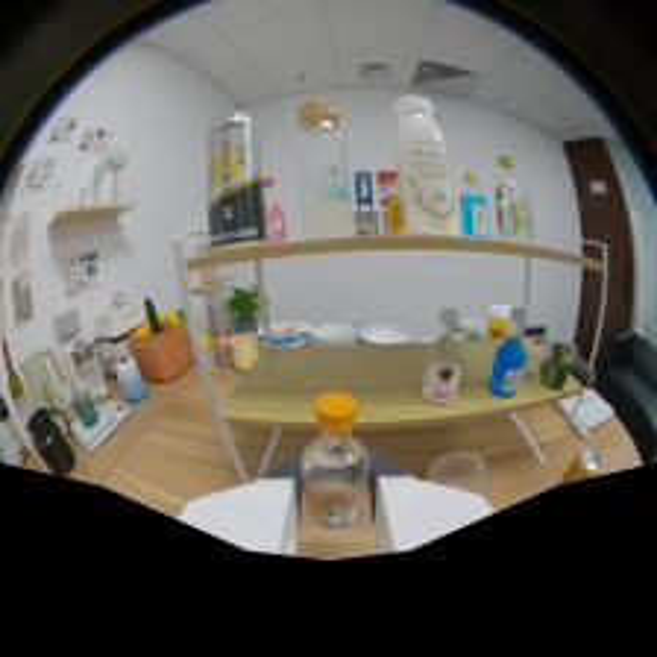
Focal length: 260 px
point <189, 438> vs point <335, 538> farther:
Point <189, 438>
camera range to point <438, 312>:
2.002 meters
less depth (point <127, 417> vs point <118, 274>):
Point <127, 417>
depth to point <338, 350>:
0.406 meters
point <206, 212> distance from lens:
1.395 meters
